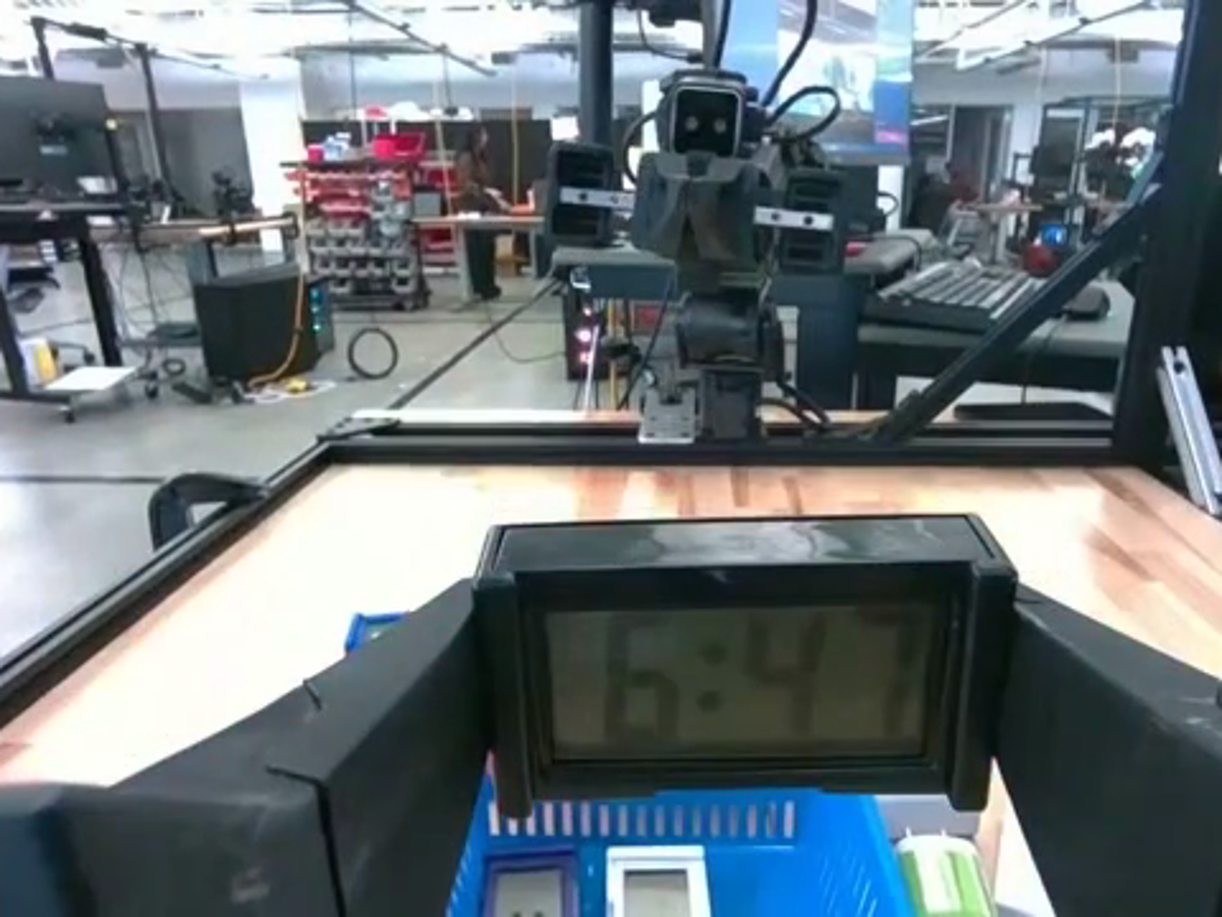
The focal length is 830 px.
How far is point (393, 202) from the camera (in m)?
4.948
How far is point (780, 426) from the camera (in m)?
0.783
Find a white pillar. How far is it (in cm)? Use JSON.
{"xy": [273, 98], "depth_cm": 464.2}
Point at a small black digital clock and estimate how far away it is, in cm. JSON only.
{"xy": [731, 650], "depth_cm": 9.4}
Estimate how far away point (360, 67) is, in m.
4.678
